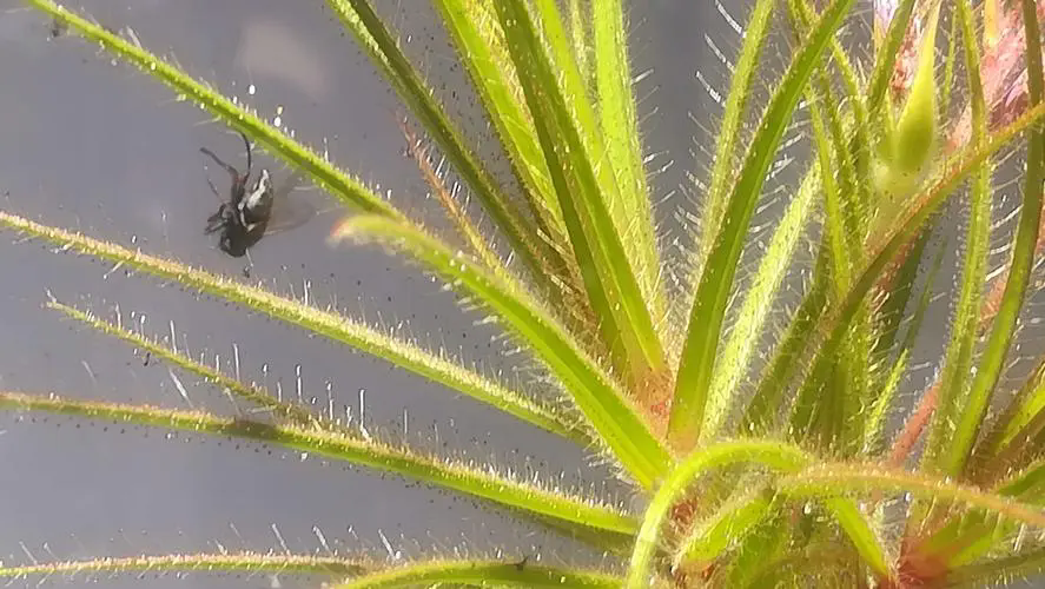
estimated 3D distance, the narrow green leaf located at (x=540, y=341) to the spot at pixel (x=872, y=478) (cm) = 2
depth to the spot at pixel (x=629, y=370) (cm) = 10
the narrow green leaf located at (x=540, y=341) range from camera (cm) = 9
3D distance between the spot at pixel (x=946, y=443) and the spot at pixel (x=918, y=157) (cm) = 2
